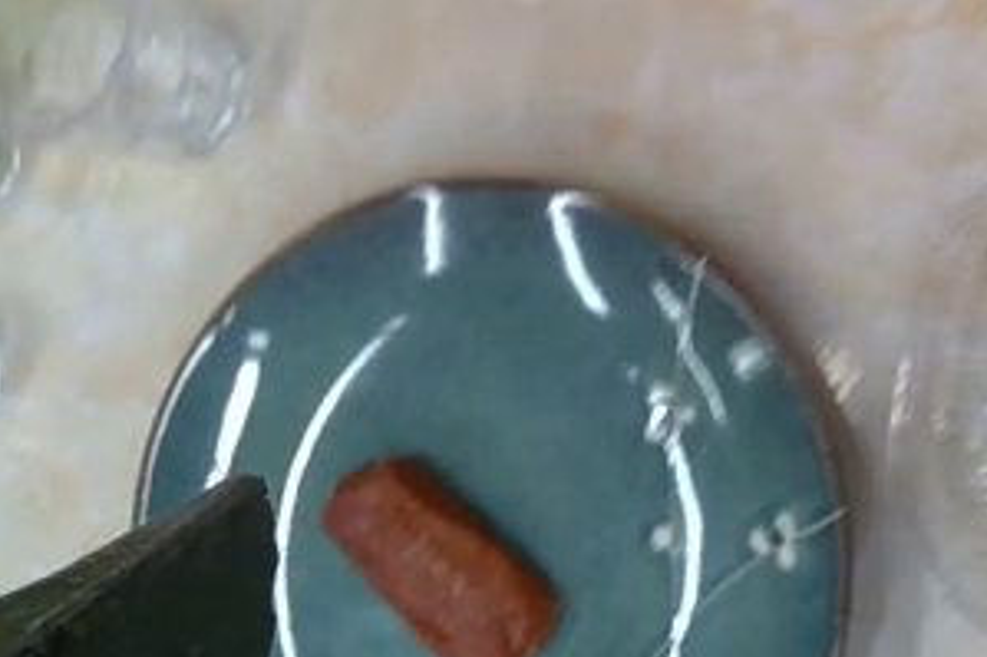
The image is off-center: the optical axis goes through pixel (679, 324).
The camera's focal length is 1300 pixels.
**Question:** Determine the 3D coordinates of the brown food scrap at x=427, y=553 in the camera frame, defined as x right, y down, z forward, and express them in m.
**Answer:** (-0.070, 0.063, 0.358)

